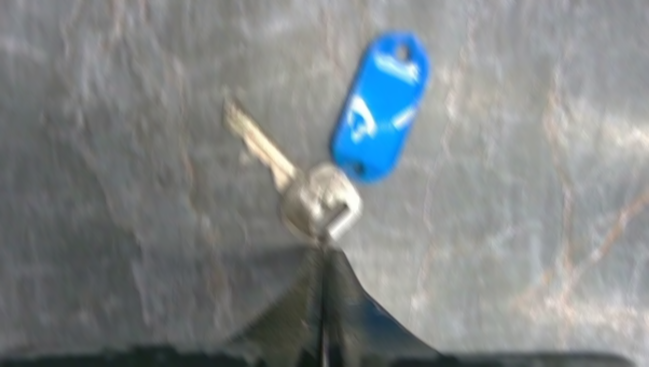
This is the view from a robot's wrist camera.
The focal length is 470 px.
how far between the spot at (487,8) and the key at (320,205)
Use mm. 86 mm
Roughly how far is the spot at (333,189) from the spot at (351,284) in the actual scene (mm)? 46 mm
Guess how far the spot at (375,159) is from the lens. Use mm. 153 mm
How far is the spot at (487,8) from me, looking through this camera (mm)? 155 mm
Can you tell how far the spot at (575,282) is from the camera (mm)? 178 mm
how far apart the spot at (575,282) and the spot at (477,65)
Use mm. 93 mm
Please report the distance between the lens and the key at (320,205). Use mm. 151 mm
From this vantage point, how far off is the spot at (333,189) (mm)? 151 mm
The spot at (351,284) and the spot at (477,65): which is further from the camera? the spot at (477,65)
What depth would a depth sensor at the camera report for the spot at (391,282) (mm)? 161 mm
